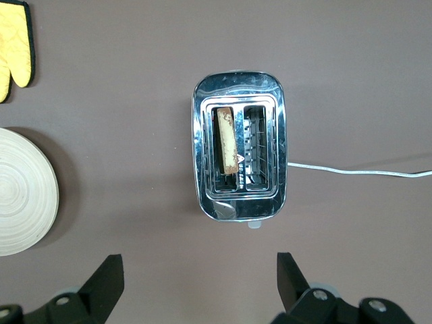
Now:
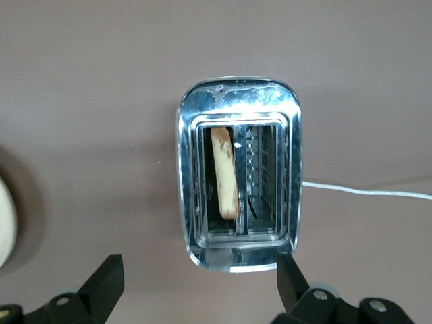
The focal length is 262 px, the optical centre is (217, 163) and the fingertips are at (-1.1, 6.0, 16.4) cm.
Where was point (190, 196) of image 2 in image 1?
[201, 160]
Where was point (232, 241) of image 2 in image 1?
[234, 196]
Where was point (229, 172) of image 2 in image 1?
[230, 135]
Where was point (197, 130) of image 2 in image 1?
[207, 110]
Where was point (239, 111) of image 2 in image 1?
[238, 95]
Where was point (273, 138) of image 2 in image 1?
[264, 118]
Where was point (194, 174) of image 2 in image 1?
[204, 143]
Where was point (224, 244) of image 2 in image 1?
[228, 198]
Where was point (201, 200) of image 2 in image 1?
[210, 164]
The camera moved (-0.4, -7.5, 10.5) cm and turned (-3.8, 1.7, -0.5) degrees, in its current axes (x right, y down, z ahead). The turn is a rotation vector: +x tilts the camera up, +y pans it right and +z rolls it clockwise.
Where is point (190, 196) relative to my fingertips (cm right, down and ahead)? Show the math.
Same point in image 1: (201, 160)
Lens distortion: small
Without the rotation = (201, 160) rotated by (3.8, -1.7, 0.5) degrees = (193, 142)
Shift in y = 142 - 196 = -54 px
Pixels from centre = 142 - 163 = -21 px
Depth = (focal length · move down - pixels from centre · move ahead) / shift = (262 · (-7.5) - (-21) · 10.5) / (-54) = (-1965 - (-220.5)) / (-54) = -1744.5 / (-54) = 32.3 cm
Right of the camera = (x - centre x) · depth / focal length = (190 - 217) · 32.3 / 262 = -3.3 cm
Down from the camera = (y - centre y) · depth / focal length = (196 - 163) · 32.3 / 262 = 4.1 cm
Offset = (right, down, depth) - fingertips = (-3.3, 4.1, 32.3) - (-1.1, 6.0, 16.4) = (-2.2, -1.9, 15.9) cm
Would closing now pinch that exact spot? no
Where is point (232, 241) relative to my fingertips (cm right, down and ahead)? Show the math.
Same point in image 1: (234, 196)
Lens distortion: small
Without the rotation = (234, 196) rotated by (3.8, -1.7, 0.5) degrees = (226, 179)
Shift in y = 179 - 241 = -62 px
Pixels from centre = 179 - 163 = 16 px
Depth = (focal length · move down - pixels from centre · move ahead) / shift = (262 · (-7.5) - 16 · 10.5) / (-62) = (-1965 - 168) / (-62) = -2133 / (-62) = 34.4 cm
Right of the camera = (x - centre x) · depth / focal length = (232 - 217) · 34.4 / 262 = 2.0 cm
Down from the camera = (y - centre y) · depth / focal length = (241 - 163) · 34.4 / 262 = 10.2 cm
Offset = (right, down, depth) - fingertips = (2.0, 10.2, 34.4) - (-1.1, 6.0, 16.4) = (3.1, 4.2, 18.0) cm
Would closing now pinch that exact spot? no
